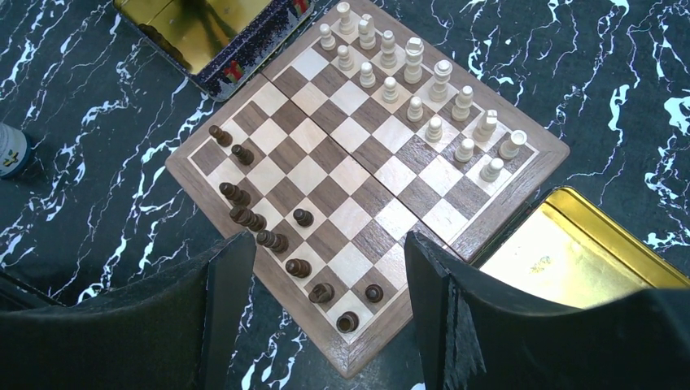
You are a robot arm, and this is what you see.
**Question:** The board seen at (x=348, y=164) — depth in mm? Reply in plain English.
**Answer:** The board seen at (x=348, y=164) is at a depth of 341 mm.

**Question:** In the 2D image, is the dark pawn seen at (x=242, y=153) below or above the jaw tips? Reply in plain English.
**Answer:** In the 2D image, the dark pawn seen at (x=242, y=153) is above the jaw tips.

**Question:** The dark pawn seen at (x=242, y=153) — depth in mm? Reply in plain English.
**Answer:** The dark pawn seen at (x=242, y=153) is at a depth of 341 mm.

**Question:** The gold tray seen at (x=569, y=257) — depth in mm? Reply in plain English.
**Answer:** The gold tray seen at (x=569, y=257) is at a depth of 312 mm.

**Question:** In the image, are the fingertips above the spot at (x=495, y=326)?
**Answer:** Yes.

